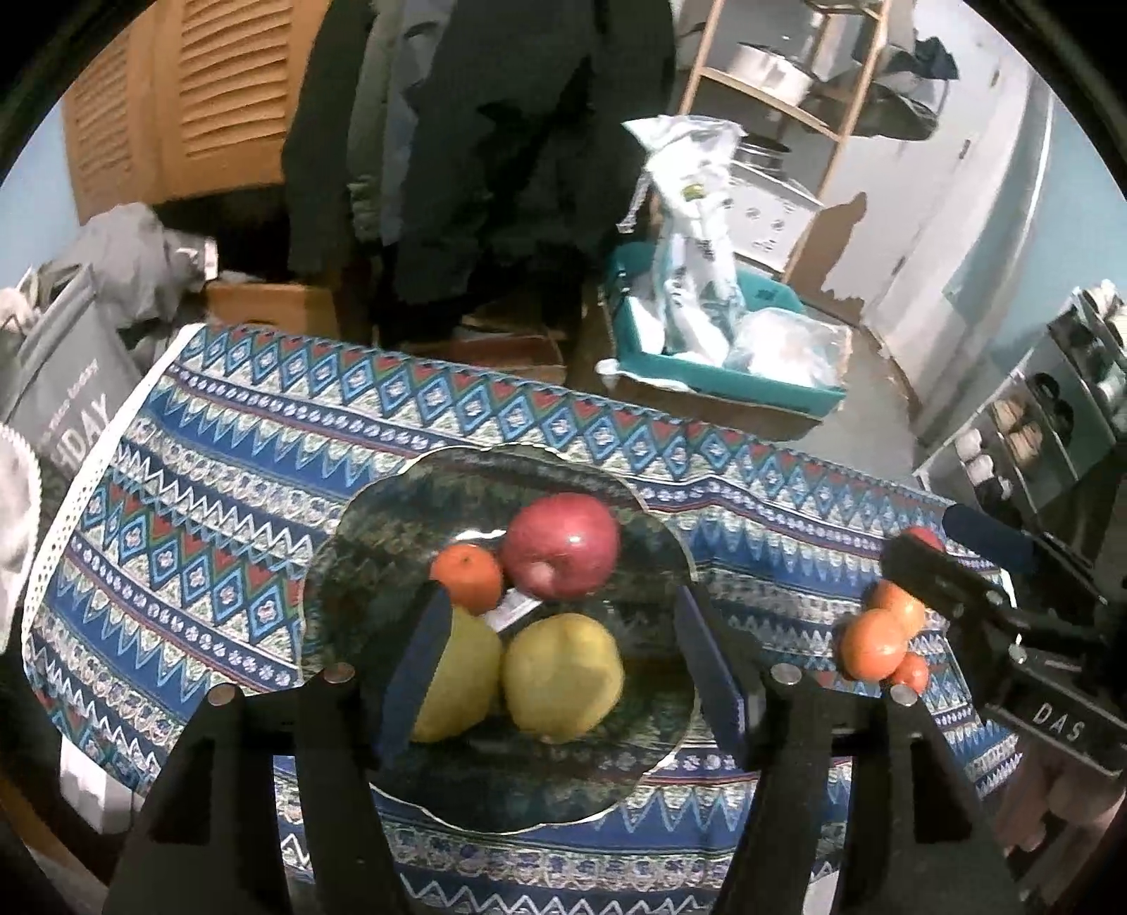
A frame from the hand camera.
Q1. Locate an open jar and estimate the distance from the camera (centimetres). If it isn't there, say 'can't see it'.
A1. can't see it

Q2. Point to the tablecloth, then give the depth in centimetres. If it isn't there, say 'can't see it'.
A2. <212, 479>, 26.9 cm

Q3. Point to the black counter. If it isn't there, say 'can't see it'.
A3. can't see it

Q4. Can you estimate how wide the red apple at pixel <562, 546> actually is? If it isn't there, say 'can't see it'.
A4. 7.4 cm

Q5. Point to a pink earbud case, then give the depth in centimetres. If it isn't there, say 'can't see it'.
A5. can't see it

